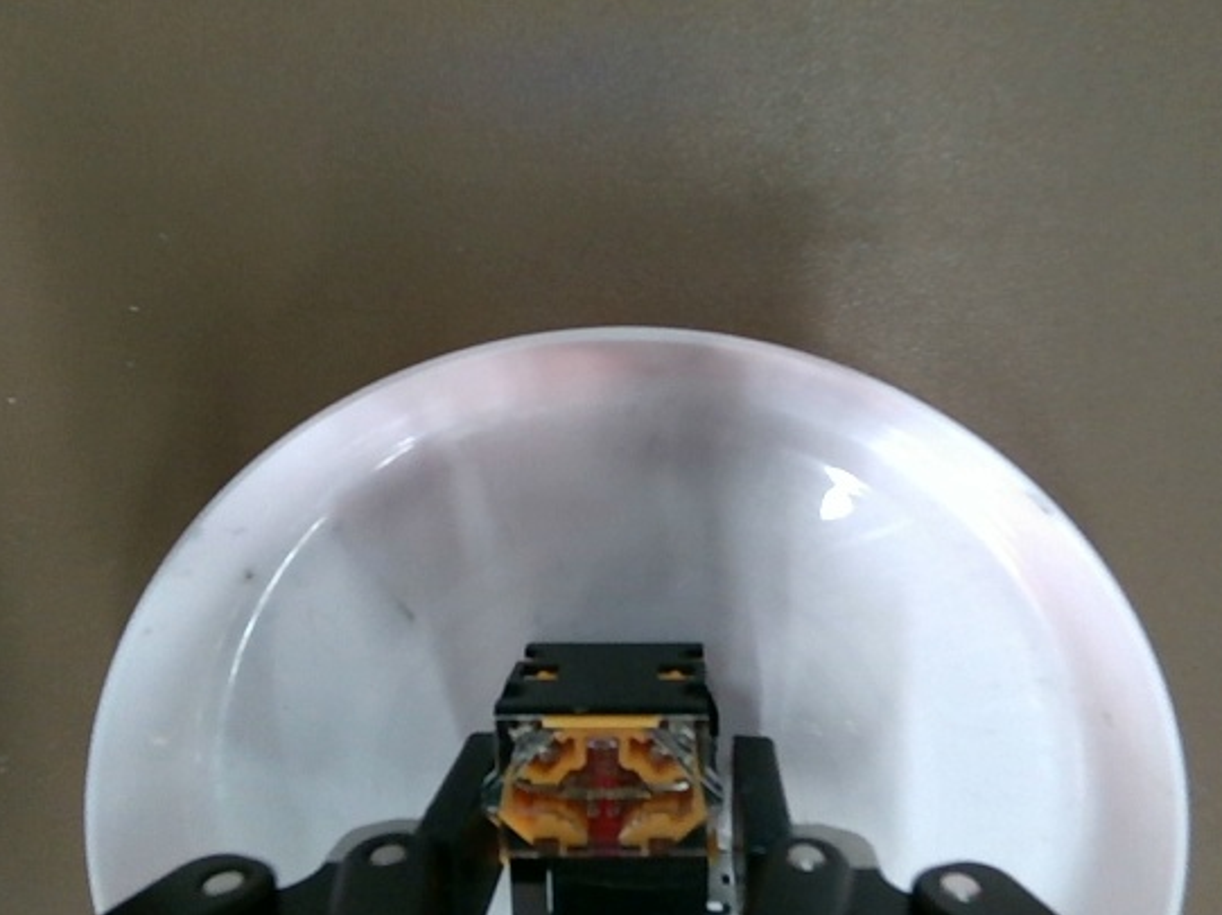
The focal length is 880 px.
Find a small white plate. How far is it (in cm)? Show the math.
Pixel: (900, 613)
Endpoints: (141, 602), (1159, 674)
Size in pixels = sqrt((1159 - 141)**2 + (674 - 602)**2) = 1021 px
Physical size ~ 16.4 cm
Depth = focal length * physical size / size in pixels = 880 * 16.4 / 1021 = 14.1 cm
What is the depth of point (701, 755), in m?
0.13
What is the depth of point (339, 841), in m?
0.16
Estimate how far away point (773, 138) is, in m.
0.14
